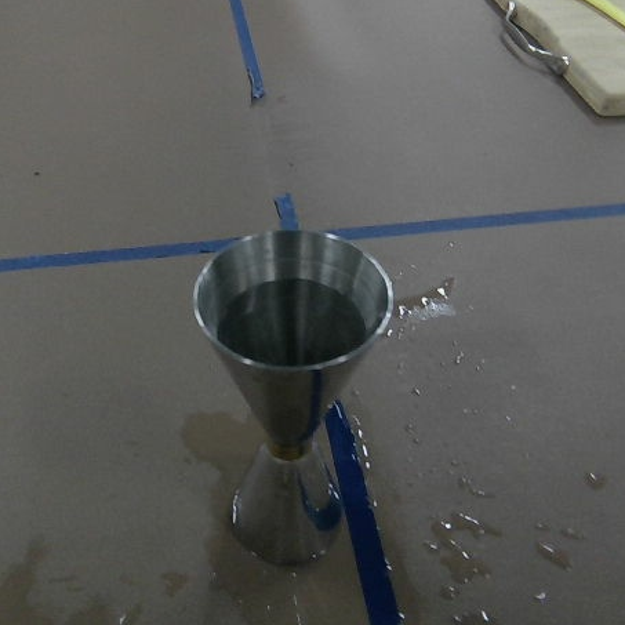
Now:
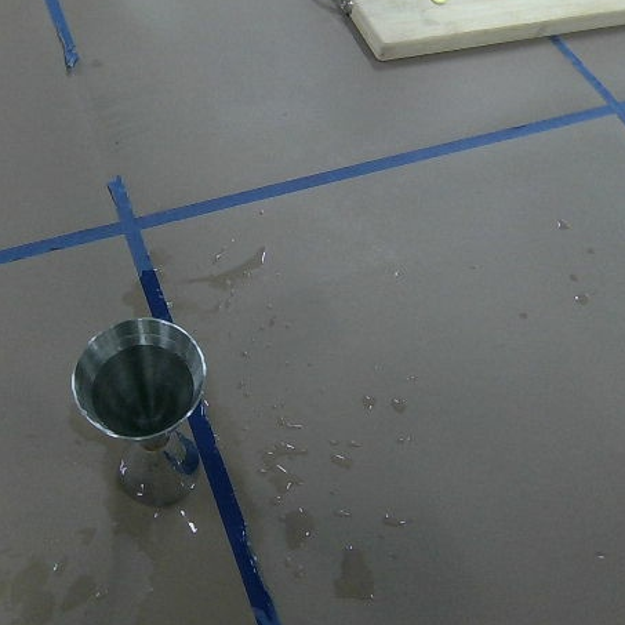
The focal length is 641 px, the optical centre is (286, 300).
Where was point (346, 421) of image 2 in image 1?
[561, 502]
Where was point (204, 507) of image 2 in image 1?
[342, 578]
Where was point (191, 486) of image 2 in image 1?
[326, 547]
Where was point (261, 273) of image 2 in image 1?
[445, 305]
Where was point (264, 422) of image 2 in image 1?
[438, 481]
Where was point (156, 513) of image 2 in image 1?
[273, 573]
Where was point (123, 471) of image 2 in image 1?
[237, 506]
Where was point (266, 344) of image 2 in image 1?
[448, 384]
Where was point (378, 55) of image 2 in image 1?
[599, 110]
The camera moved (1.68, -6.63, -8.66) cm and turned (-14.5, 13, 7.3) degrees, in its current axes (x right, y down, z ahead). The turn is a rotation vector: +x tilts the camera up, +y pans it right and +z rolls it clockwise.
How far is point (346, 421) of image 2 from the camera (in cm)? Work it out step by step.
Match in image 1: (561, 502)
Lens distortion: small
Corrected for the turn = (561, 502) rotated by (14.5, -13, -7.3) degrees = (405, 302)
Parallax in y = 302 − 421 = -119 px
Pixels from centre = 302 − 300 = 2 px
Depth = (focal length × move down − pixels from centre × move ahead) ÷ parallax = (641 × (-6.63) − 2 × (-8.66)) ÷ (-119) = (-4249.83 − (-17.32)) ÷ (-119) = -4232.51 ÷ (-119) = 35.6 cm
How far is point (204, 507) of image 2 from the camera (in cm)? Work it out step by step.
Match in image 1: (342, 578)
Lens distortion: small
Corrected for the turn = (342, 578) rotated by (14.5, -13, -7.3) degrees = (219, 401)
Parallax in y = 401 − 507 = -106 px
Pixels from centre = 401 − 300 = 101 px
Depth = (focal length × move down − pixels from centre × move ahead) ÷ parallax = (641 × (-6.63) − 101 × (-8.66)) ÷ (-106) = (-4249.83 − (-874.66)) ÷ (-106) = -3375.17 ÷ (-106) = 31.8 cm
